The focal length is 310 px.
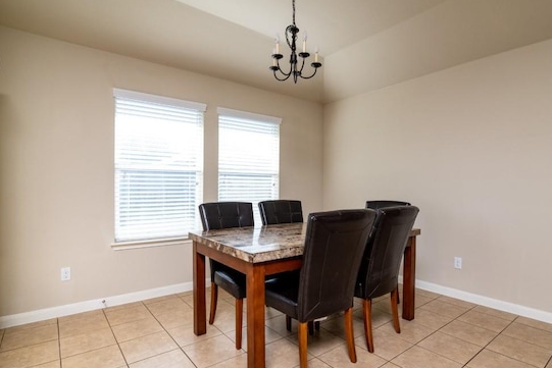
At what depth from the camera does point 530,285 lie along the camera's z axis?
262 cm

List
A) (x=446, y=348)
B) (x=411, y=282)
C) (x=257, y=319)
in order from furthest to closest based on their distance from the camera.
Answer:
1. (x=411, y=282)
2. (x=446, y=348)
3. (x=257, y=319)

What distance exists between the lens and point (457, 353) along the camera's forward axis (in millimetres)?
2061

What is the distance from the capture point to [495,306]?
282 cm

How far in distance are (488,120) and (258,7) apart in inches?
95.1

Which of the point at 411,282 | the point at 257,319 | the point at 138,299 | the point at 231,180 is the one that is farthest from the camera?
the point at 231,180

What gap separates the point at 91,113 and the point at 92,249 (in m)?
1.26

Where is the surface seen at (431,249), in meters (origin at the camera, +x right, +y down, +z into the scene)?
(1.74, 0.73, 3.36)

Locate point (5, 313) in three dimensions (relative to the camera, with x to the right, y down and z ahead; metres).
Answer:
(-2.19, 1.06, 2.59)

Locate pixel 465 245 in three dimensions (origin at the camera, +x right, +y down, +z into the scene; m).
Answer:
(1.95, 0.63, 3.06)

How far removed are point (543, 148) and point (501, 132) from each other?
0.36m

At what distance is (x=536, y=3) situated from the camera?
2.38 metres

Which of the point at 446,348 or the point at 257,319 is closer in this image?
the point at 257,319

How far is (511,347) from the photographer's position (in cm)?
213

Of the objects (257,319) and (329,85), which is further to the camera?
(329,85)

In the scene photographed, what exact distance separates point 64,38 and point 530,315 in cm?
475

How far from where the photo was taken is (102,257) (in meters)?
3.01

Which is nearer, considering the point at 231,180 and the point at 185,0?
the point at 185,0

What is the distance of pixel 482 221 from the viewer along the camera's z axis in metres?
2.95

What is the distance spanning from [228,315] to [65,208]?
1737mm

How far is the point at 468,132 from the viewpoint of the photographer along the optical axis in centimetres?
308

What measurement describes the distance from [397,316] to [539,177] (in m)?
1.76

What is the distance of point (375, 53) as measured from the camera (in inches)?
137
